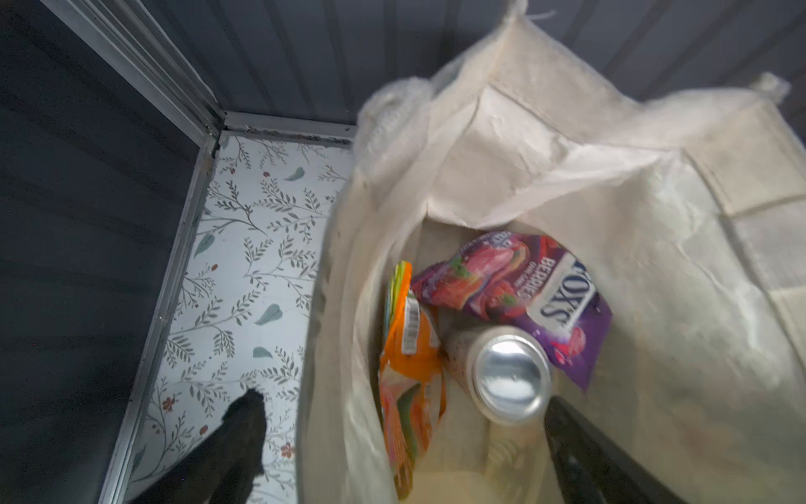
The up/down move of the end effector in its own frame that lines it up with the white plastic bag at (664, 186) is 50 mm up.
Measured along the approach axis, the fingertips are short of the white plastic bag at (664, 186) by 87 mm.
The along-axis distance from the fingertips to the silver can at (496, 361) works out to 69 mm.
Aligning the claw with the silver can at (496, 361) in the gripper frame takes 61 mm right and 51 mm down.
